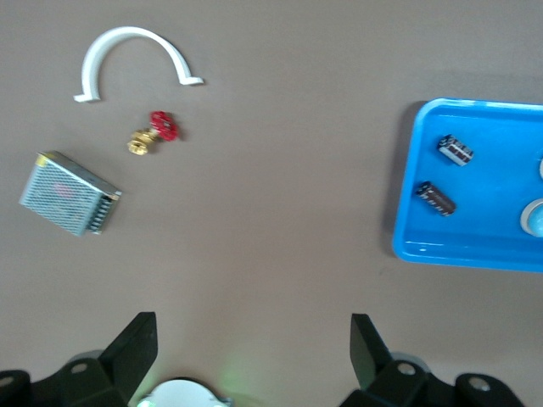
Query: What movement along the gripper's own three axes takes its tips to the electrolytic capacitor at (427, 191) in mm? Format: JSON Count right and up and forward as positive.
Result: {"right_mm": 251, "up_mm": 56, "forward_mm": 359}
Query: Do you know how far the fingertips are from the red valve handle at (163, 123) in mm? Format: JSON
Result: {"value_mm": 418}
